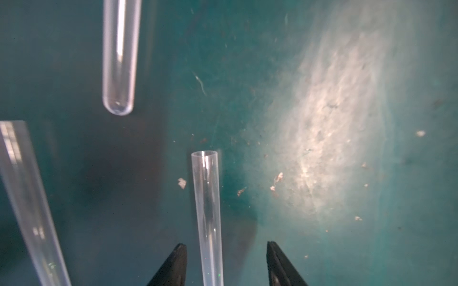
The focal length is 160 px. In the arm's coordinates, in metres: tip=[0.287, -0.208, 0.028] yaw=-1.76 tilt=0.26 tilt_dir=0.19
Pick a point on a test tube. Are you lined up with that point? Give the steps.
Test tube: at (204, 159)
Where the gripper would land: (228, 227)
Offset right in the image: about -0.015 m
Offset up in the image: about 0.046 m
Image right, in the arm's axes = (cos(yaw), sin(yaw)) = (cos(-1.76), sin(-1.76)) = (-0.188, -0.982)
Image up, in the arm's axes = (-sin(yaw), cos(yaw)) = (0.982, -0.188)
Move = offset right * image right + offset up * image up = -0.015 * (-0.188, -0.982) + 0.046 * (0.982, -0.188) = (0.048, 0.006) m
Target = tip + move = (0.287, -0.208) + (0.048, 0.006) = (0.335, -0.202) m
Length of the move = sqrt(0.048^2 + 0.006^2) = 0.048 m
Lined up (within 0.02 m)? 0.048 >= 0.02, so no
